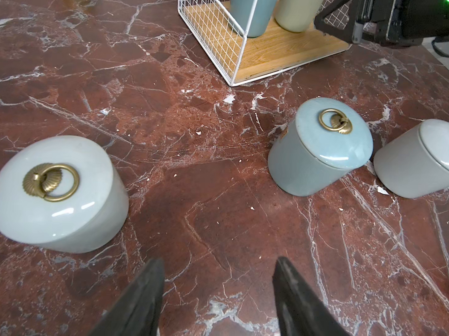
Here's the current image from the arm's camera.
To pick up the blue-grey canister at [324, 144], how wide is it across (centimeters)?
7.5
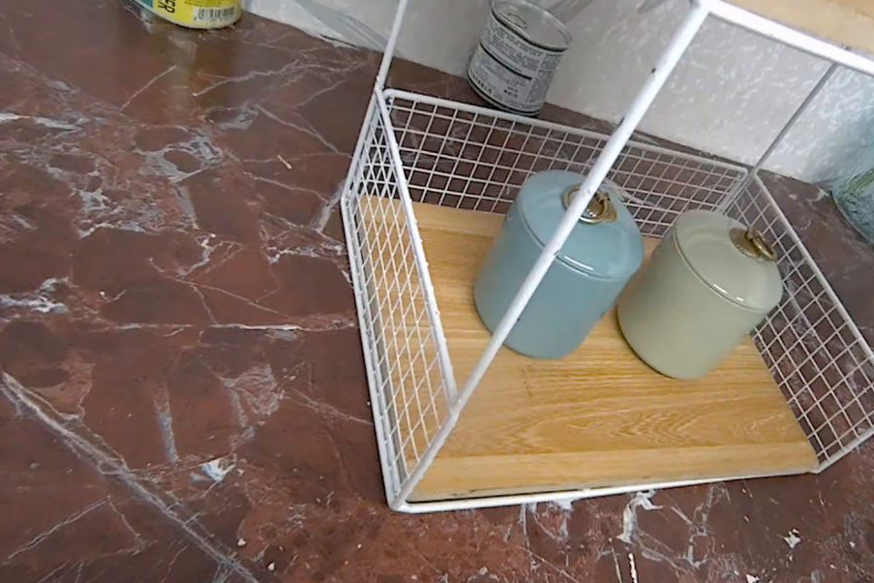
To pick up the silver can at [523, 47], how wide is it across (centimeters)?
6.7
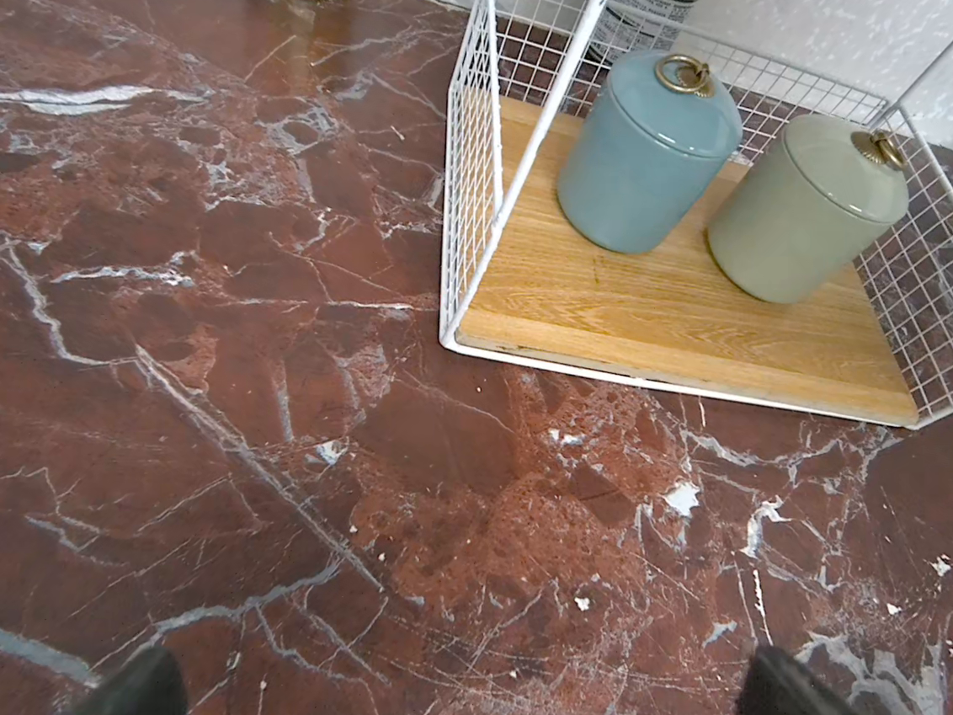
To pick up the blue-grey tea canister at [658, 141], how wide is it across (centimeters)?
7.0
